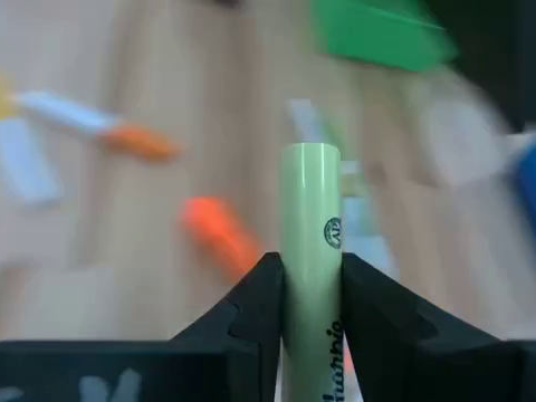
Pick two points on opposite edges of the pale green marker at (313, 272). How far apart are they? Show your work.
Real size: about 1.4 cm
Opposite edges: (285, 272), (340, 272)
Apparent size = 340 - 285 = 55 px
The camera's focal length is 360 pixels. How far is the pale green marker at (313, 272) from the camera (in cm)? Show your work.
Distance from the camera = focal length * real size / apparent size = 360 * 1.4 / 55 = 9.2 cm
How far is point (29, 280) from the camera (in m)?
0.165
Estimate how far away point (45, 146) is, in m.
0.199
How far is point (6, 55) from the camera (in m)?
0.217
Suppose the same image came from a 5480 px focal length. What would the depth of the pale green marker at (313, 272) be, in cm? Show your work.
Distance from the camera = focal length * real size / apparent size = 5480 * 1.4 / 55 = 139.5 cm
